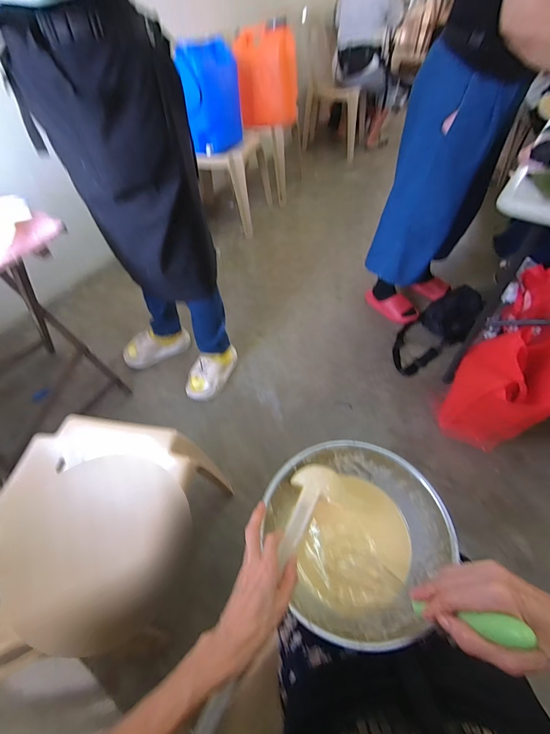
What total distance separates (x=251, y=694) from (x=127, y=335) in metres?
1.41

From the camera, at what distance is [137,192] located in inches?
29.85

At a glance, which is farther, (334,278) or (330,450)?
(334,278)

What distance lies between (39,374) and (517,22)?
2.09 m

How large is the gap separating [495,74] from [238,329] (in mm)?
1213

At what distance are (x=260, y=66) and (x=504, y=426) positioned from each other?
7.837ft

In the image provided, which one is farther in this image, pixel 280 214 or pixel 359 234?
pixel 280 214

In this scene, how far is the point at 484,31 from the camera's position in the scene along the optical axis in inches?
33.30

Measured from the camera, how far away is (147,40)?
2.089 ft

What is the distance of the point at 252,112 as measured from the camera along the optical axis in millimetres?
2187

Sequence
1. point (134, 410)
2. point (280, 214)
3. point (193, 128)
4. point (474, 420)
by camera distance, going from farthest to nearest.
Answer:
point (280, 214), point (193, 128), point (134, 410), point (474, 420)

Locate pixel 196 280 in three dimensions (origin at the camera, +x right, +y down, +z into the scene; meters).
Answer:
(-0.242, -0.269, 1.009)

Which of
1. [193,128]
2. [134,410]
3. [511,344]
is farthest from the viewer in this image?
[193,128]

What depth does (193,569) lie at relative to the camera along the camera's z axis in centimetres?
91.1

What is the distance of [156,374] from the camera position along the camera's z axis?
1.43 m

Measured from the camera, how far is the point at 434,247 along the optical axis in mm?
1265

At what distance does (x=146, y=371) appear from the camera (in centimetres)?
144.2

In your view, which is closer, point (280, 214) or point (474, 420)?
point (474, 420)

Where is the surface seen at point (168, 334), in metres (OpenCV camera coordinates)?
(-0.441, -0.133, 1.349)

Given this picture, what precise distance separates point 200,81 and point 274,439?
1.76m

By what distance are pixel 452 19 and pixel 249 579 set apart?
4.609 ft

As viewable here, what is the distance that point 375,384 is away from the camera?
1301 mm

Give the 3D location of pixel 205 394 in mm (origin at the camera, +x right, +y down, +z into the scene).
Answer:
(-269, 106, 1260)
